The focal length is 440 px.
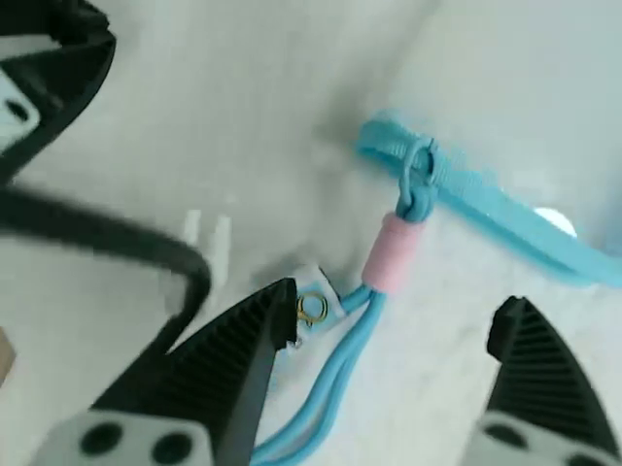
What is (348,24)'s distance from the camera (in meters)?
0.174

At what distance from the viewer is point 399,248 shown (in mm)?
166

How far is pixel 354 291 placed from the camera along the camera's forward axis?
0.176 m

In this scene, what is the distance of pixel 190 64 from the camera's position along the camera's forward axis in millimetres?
171

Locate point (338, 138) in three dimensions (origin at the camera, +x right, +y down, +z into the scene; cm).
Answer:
(0.8, -3.8, 17.7)

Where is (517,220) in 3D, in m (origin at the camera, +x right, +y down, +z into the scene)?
(0.079, -0.005, 0.176)

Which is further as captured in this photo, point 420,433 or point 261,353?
point 420,433

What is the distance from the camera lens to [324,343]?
17.8 cm

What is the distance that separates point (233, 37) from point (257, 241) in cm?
8.0

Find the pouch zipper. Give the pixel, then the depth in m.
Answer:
[419, 163], 0.164 m

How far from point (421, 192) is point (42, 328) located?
156 millimetres

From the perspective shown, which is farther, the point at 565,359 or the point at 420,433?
the point at 420,433

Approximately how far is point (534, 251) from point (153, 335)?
16.0cm

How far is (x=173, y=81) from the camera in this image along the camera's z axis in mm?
171

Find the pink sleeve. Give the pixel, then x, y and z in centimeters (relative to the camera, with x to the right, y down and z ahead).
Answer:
(388, 265), at (2.6, 1.2, 16.8)

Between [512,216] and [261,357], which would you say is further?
[512,216]

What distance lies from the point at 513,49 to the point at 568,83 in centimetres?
2.8

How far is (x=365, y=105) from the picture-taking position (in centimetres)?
17.7

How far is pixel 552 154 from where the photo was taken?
7.27 inches

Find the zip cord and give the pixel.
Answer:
(343,362)
